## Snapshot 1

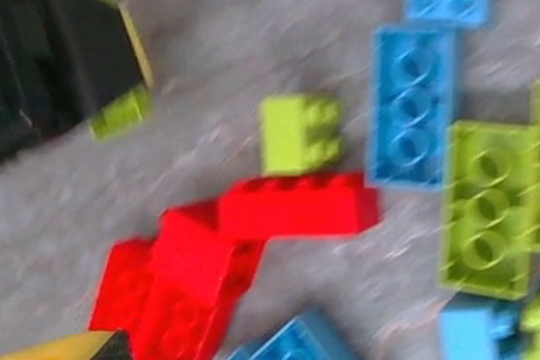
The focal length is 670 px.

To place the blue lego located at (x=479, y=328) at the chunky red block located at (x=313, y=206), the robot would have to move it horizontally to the left in the image.
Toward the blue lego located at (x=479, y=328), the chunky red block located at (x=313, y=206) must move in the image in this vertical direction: down.
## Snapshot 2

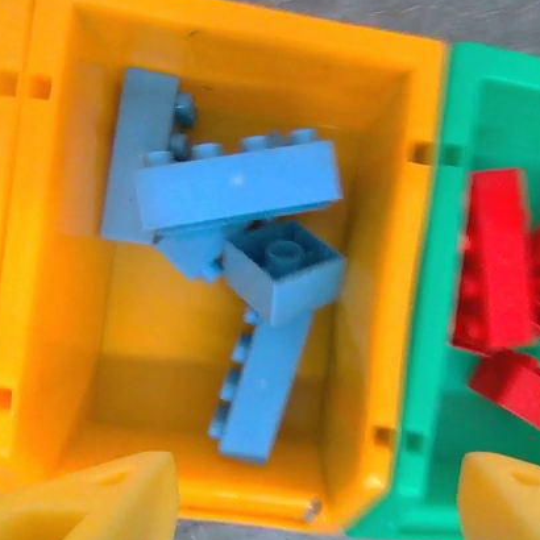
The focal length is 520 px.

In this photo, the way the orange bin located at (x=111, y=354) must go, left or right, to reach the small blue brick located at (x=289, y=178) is right.
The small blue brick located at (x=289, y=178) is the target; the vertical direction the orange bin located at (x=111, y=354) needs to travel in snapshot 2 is up.
